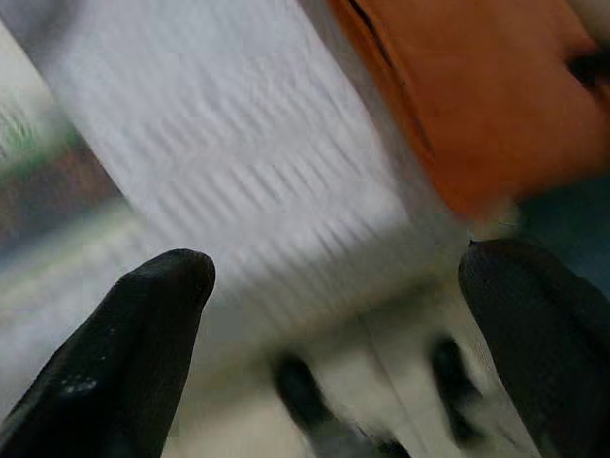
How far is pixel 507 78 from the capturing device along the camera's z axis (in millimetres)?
286

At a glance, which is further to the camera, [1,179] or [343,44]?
[343,44]

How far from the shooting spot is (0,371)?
0.283 meters

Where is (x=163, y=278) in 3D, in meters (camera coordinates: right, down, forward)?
(-0.028, 0.010, 0.080)

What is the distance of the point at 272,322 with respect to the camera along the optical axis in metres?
0.387

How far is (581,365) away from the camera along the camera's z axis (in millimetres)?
62

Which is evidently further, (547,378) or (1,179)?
(1,179)

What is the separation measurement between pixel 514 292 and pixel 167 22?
434mm

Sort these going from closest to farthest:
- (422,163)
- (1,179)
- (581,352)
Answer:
(581,352) → (1,179) → (422,163)

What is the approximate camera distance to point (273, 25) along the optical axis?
415mm

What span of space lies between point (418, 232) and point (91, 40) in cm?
36.3

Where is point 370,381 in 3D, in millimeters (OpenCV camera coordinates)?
(119, 277, 727)

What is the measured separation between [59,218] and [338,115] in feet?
0.824

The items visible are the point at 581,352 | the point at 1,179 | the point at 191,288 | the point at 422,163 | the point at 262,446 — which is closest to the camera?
the point at 581,352

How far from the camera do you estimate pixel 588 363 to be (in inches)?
2.39

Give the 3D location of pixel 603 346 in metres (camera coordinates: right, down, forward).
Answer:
(0.045, 0.018, 0.060)

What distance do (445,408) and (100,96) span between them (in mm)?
713

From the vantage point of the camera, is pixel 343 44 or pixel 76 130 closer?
pixel 76 130

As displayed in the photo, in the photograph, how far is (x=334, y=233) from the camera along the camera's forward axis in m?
0.348

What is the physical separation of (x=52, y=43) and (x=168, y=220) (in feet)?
0.666

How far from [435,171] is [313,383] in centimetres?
48.6

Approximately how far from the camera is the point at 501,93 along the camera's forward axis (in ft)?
0.936

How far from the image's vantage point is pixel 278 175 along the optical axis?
35.2 centimetres
